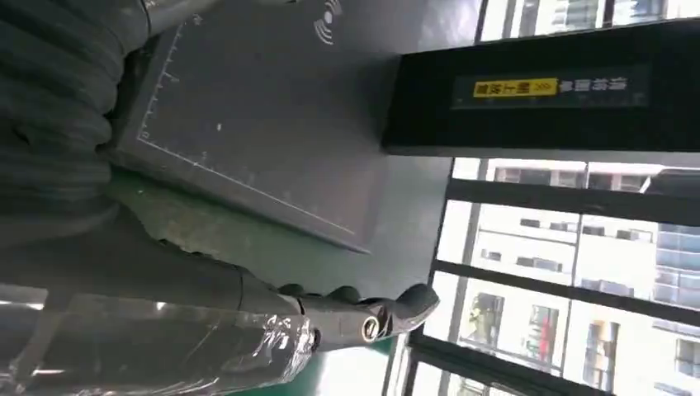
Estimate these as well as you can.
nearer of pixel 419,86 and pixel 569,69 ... pixel 569,69
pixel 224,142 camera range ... 28.4cm
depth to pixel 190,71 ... 25.1cm
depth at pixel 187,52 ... 24.7cm
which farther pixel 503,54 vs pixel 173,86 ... pixel 503,54
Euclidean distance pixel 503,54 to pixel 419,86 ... 11.2cm
